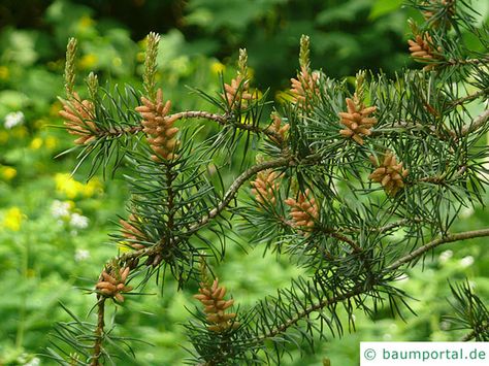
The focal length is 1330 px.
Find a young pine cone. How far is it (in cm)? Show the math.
Location: (159, 127)
Endpoints: (158, 89), (167, 159)
Size in the image = √((167 − 158)² + (159 − 89)²) = 71 px
True size ≈ 3.5 cm
Distance = focal length × true size ÷ size in the image = 1330 × 3.5 ÷ 71 = 65.6 cm
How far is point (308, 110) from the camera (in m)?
0.72
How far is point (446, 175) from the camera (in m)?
0.69
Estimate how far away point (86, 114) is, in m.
0.69
